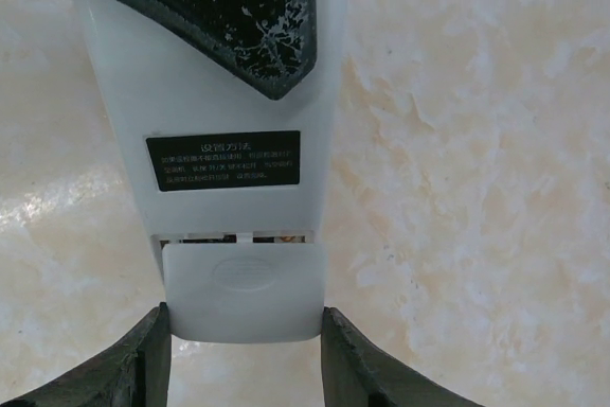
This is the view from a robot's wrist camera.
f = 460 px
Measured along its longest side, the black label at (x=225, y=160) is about 0.036 meters.
